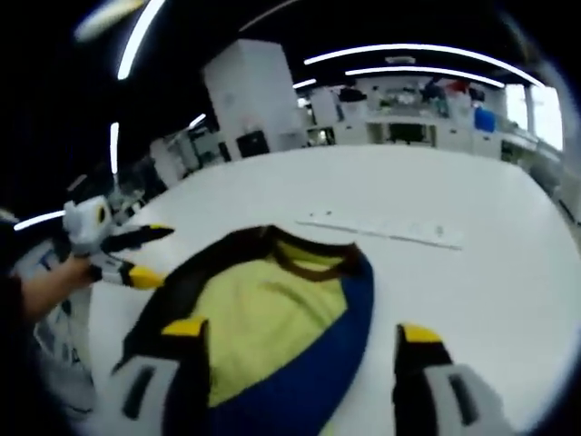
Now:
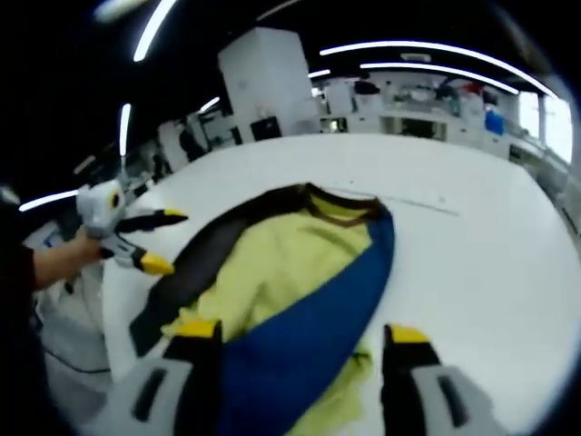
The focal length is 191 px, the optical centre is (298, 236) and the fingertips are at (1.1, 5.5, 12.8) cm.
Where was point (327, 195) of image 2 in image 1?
[295, 239]
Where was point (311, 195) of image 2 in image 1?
[276, 239]
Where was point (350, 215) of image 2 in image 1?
[323, 263]
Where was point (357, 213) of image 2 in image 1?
[330, 262]
